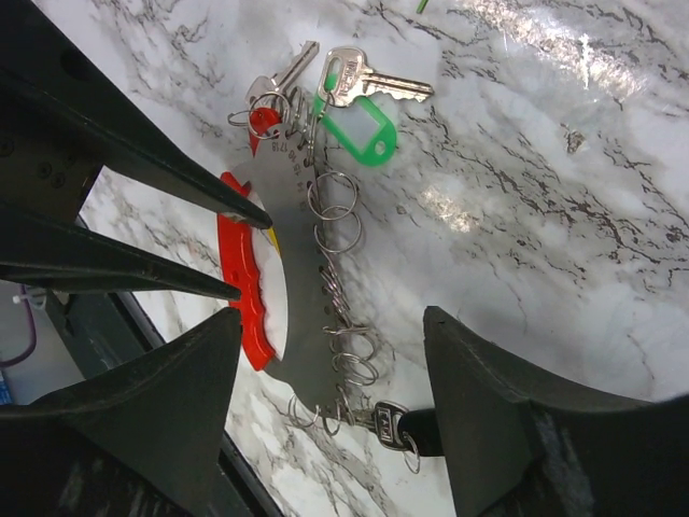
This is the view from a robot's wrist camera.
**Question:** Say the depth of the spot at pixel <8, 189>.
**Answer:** That's 14.2 cm.

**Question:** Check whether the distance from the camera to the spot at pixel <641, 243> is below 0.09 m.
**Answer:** no

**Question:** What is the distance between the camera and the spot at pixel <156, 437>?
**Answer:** Its depth is about 8.1 cm.

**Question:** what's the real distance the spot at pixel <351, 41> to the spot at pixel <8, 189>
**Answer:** Somewhere around 14.1 cm.

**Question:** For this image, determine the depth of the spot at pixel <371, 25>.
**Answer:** Maybe 17.3 cm.

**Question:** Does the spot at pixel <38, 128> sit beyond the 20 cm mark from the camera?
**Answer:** no

